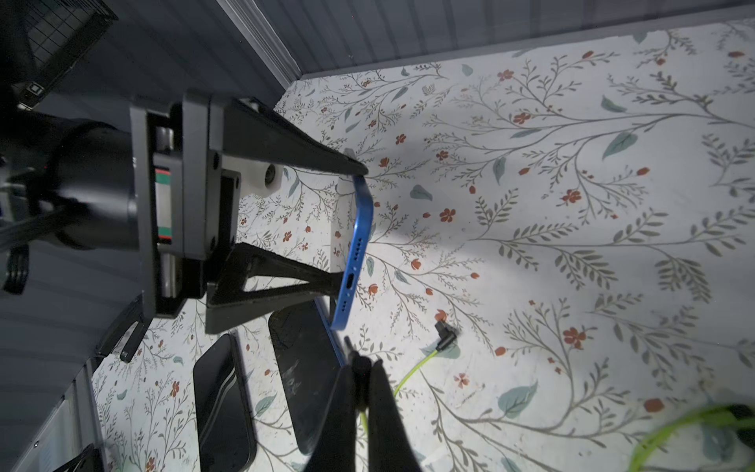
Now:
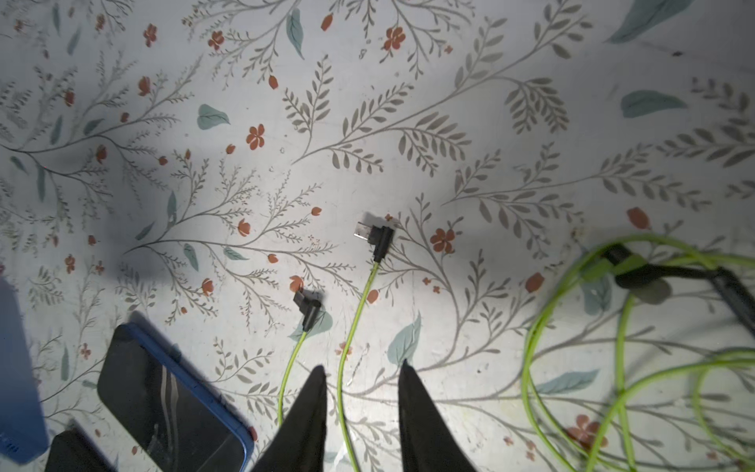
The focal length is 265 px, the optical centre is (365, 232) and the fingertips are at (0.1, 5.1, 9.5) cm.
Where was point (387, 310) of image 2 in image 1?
[509, 366]
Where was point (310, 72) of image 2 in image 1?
[501, 194]
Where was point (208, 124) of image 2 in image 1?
[417, 196]
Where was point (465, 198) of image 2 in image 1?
[602, 315]
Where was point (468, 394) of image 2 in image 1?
[564, 468]
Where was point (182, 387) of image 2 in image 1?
[330, 344]
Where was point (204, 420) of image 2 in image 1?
[334, 375]
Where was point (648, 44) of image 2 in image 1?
out of view
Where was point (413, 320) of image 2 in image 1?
[529, 384]
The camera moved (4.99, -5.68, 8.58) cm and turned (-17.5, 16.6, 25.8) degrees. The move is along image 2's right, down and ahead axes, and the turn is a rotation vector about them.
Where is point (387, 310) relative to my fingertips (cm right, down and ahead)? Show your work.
Same point in image 1: (509, 366)
Lens distortion: small
Without the rotation = (509, 366) rotated by (17.5, -16.6, -25.8) degrees = (436, 223)
Shift in y = 223 - 310 = -87 px
Pixels from centre = 223 - 232 = -9 px
Depth = (focal length * move down - pixels from centre * move ahead) / shift = (265 * (-5.68) - (-9) * 8.58) / (-87) = (-1505.2 - (-77.22)) / (-87) = -1427.98 / (-87) = 16.4 cm
Right of the camera ≈ 1.4 cm
Down from the camera ≈ 4.5 cm
From the fingertips = (right, down, depth) - fingertips = (1.4, 4.5, 16.4) - (0.1, 5.1, 9.5) = (1.3, -0.6, 6.9) cm
Between the fingers? no
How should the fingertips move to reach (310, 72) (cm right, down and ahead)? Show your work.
Same point in image 1: (501, 194)
Lens distortion: small
Without the rotation = (501, 194) rotated by (17.5, -16.6, -25.8) degrees = (378, 72)
Shift in x = 378 - 310 = 68 px
Pixels from centre = 378 - 365 = 13 px
Depth = (focal length * move right - pixels from centre * move ahead) / shift = (265 * 4.99 - 13 * 8.58) / 68 = (1322.35 - 111.54) / 68 = 1210.81 / 68 = 17.8 cm
Right of the camera ≈ -3.7 cm
Down from the camera ≈ -10.0 cm
From the fingertips = (right, down, depth) - fingertips = (-3.7, -10.0, 17.8) - (0.1, 5.1, 9.5) = (-3.8, -15.1, 8.3) cm
Between the fingers? no
